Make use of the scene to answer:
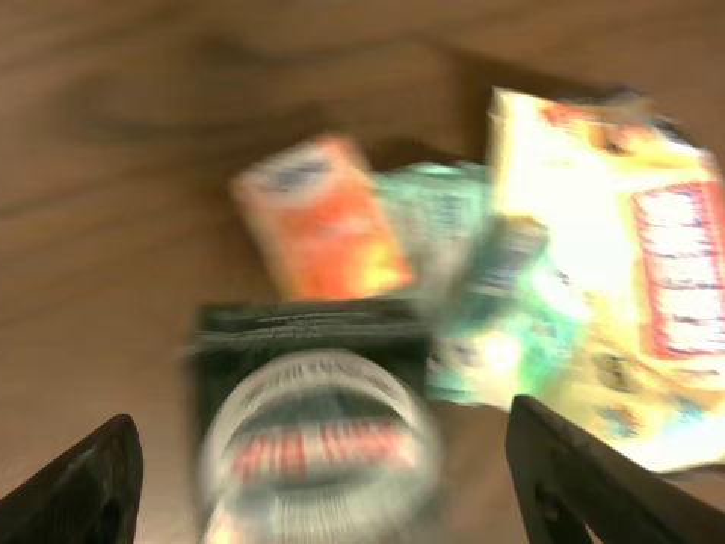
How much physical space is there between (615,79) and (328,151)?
20.8 centimetres

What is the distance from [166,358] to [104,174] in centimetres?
9.6

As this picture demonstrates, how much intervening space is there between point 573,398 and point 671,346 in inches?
2.21

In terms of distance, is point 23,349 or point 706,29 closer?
point 23,349

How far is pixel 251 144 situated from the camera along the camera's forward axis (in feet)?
0.82

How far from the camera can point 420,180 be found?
0.25 meters

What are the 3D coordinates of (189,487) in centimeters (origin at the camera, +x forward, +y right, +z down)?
(22.8, -8.3, 10.4)

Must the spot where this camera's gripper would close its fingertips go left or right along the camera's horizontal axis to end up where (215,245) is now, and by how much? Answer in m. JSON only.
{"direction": "left", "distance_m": 0.064}

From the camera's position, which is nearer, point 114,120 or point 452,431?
point 114,120

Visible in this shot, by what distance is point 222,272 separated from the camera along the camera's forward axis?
0.24 m

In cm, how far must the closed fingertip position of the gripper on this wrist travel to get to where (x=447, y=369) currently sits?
14.7

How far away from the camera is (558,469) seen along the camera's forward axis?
8.1 cm

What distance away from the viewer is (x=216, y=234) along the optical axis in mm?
242

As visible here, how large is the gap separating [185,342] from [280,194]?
0.284 ft

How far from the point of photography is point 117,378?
22.3cm

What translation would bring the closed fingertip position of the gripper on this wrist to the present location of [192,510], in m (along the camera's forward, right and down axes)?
(0.134, -0.072, 0.080)

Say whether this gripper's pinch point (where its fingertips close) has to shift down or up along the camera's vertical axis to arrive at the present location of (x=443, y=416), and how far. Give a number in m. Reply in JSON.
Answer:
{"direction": "down", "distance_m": 0.043}

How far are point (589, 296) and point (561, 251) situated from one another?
2.9 centimetres

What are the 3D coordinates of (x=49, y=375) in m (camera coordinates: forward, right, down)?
(0.214, -0.146, 0.048)

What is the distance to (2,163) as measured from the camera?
215 millimetres

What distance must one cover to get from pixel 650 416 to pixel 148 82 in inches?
11.32

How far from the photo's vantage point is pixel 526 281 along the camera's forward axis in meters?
0.24

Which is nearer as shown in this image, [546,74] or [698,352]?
[698,352]

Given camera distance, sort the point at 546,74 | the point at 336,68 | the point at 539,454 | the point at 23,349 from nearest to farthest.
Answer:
1. the point at 539,454
2. the point at 23,349
3. the point at 336,68
4. the point at 546,74

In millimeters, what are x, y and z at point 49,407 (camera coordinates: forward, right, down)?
(213, -146, 63)

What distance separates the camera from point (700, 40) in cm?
34.6

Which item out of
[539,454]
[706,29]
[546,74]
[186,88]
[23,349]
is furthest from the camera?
[706,29]
